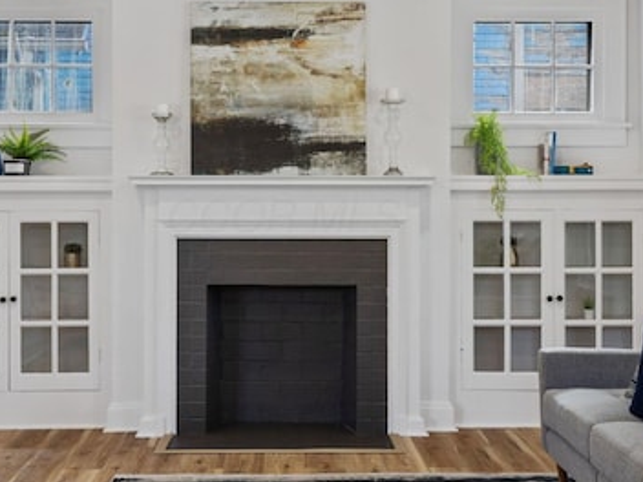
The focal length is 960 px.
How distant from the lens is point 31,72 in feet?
17.4

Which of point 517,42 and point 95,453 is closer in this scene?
point 95,453

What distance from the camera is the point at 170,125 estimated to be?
16.4 ft

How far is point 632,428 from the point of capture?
3.25 metres

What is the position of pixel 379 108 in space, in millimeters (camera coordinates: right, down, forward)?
(302, -698, 5042)

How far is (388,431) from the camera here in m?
4.98

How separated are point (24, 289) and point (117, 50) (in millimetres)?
1385

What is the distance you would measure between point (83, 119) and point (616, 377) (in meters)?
3.13

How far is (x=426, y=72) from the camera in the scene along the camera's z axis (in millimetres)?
5047

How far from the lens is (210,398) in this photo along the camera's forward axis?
502cm

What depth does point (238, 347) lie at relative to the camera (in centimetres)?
511

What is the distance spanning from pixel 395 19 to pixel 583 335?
2.00 meters

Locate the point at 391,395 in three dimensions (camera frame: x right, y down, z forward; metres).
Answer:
(0.36, 0.80, 5.00)

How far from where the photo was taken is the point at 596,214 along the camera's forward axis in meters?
5.22

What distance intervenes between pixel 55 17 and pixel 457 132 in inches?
92.5

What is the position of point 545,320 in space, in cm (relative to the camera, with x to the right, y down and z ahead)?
(121, 43, 525)

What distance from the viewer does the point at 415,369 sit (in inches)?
197

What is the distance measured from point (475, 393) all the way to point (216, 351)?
1422 millimetres

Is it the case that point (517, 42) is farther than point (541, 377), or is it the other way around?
point (517, 42)

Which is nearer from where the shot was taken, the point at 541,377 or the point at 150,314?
the point at 541,377

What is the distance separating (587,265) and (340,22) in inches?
73.9
